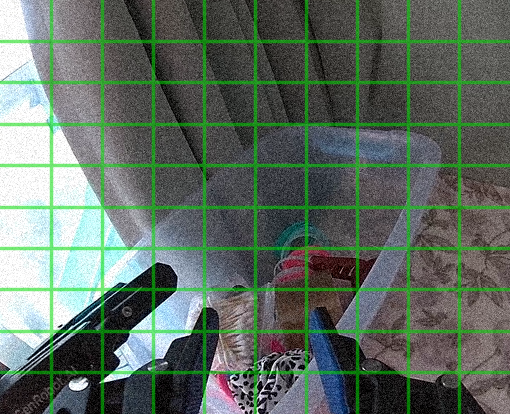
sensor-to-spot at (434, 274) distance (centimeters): 27.5
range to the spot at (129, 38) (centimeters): 18.8
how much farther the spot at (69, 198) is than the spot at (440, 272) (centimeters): 81.4
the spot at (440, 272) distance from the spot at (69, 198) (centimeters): 138.5
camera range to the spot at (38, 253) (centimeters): 100.0
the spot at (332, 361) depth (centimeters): 7.6
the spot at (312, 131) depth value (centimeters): 31.1
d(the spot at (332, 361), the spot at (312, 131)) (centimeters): 27.7
